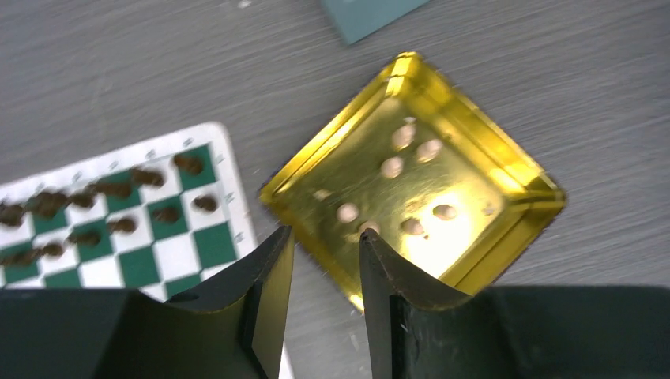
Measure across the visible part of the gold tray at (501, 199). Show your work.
Real size ≈ 17.8 cm
Opposite edges: (333, 277), (492, 122)
Apparent size = sqrt((492 - 333)^2 + (277 - 122)^2) = 222 px
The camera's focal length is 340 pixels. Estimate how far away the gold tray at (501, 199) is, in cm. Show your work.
Distance = focal length * real size / apparent size = 340 * 17.8 / 222 = 27.3 cm
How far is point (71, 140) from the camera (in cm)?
32.3
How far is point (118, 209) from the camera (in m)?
0.315
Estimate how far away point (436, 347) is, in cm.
5.1
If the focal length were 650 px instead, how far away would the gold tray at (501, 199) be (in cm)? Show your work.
Distance = focal length * real size / apparent size = 650 * 17.8 / 222 = 52.1 cm
